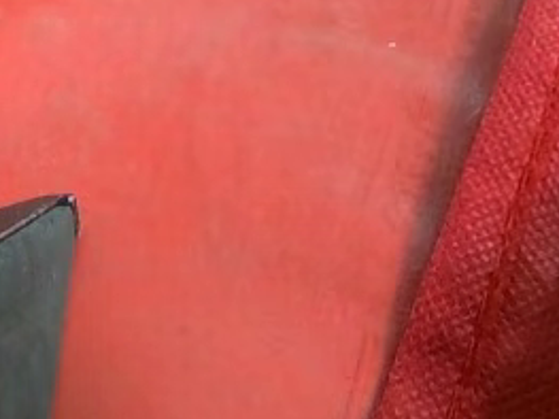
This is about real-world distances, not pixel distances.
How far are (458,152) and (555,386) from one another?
0.114ft

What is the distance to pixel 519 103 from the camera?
0.122 m

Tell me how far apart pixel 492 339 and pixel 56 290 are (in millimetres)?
52

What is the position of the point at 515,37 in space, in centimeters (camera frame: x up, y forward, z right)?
(2.7, 12.8, 3.6)

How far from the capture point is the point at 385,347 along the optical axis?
10.5 cm

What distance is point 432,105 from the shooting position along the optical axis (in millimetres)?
125

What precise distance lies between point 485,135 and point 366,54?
0.024 meters

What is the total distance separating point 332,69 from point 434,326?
1.74 inches

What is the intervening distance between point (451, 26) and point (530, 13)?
0.012m

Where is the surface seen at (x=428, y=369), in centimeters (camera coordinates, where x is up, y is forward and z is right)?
(-1.9, 10.2, 1.8)

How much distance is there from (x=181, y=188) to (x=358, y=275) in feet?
0.087

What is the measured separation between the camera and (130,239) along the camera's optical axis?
0.110 metres

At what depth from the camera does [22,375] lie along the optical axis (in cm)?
8.3

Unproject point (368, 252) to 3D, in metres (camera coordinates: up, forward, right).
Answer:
(-0.005, 0.111, 0.012)

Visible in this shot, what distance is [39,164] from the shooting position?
0.376 feet

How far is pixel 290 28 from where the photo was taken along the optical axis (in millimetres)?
133

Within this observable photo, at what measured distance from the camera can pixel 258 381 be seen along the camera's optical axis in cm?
10.1

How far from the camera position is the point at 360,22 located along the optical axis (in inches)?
5.27
